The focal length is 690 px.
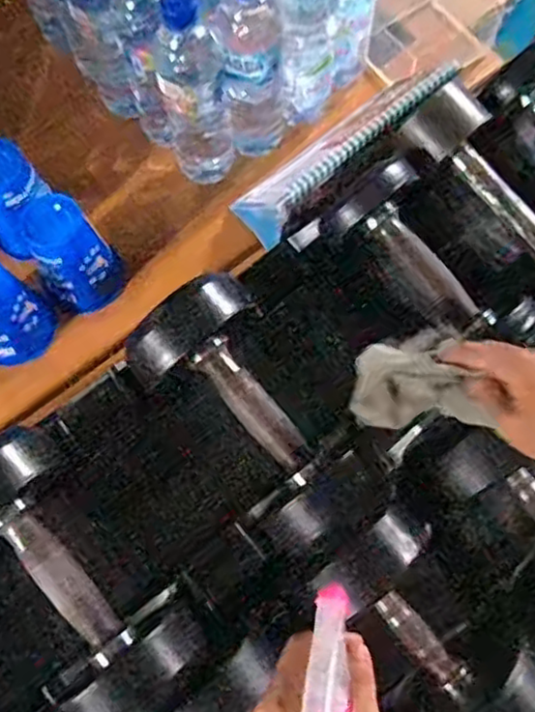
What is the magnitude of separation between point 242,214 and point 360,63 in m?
0.225

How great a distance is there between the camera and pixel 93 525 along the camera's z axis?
0.572 meters

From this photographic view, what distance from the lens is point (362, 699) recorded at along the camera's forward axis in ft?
1.274

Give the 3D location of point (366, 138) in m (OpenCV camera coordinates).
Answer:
(0.093, -0.206, 0.664)

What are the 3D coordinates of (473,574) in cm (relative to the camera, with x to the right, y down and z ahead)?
(24.0, 25.5, 81.0)

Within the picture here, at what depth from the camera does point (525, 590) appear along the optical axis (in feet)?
2.608

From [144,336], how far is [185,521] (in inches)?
6.67

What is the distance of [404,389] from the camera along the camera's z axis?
535mm

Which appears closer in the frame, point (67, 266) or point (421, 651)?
point (67, 266)

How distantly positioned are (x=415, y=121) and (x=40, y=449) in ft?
1.468

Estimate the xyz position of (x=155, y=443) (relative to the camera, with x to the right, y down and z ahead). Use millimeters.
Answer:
(-102, 80, 623)

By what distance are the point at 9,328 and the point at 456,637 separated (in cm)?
58.4

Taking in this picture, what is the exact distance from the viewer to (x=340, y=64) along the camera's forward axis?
764mm

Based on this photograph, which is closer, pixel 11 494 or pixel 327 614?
pixel 327 614

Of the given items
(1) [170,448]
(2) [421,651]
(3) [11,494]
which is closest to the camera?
(3) [11,494]

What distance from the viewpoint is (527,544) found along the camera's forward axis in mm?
814

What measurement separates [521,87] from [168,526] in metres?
0.541

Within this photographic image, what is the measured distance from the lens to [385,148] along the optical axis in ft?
2.185

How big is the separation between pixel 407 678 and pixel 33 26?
2.808 ft

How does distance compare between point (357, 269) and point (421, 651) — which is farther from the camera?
point (421, 651)

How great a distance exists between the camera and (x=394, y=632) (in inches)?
30.24

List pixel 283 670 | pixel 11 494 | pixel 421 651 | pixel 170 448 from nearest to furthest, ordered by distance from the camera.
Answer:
pixel 283 670, pixel 11 494, pixel 170 448, pixel 421 651

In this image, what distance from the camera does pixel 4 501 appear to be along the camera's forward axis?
539 millimetres
